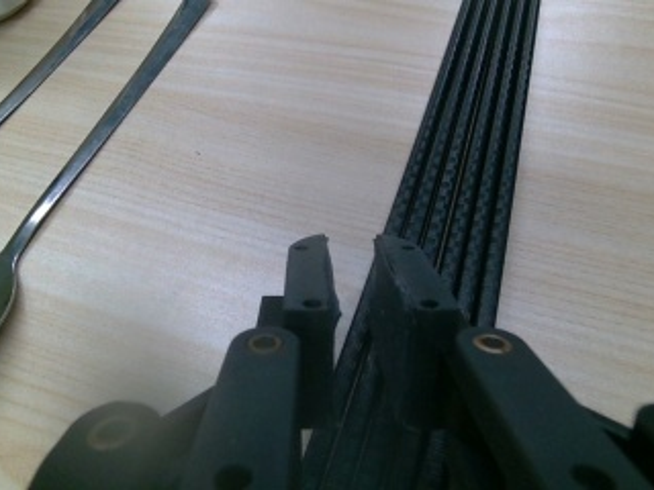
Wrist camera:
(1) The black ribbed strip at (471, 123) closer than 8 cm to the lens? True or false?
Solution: false
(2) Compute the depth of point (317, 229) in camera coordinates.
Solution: approx. 13.3 cm
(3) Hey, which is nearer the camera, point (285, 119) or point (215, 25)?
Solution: point (285, 119)
